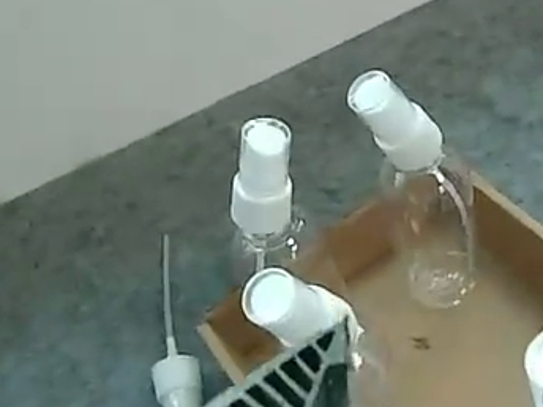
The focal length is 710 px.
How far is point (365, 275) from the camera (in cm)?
37.7
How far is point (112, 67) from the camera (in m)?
0.43
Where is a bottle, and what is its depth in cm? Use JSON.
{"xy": [426, 182], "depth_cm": 29.3}
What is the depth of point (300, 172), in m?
0.43
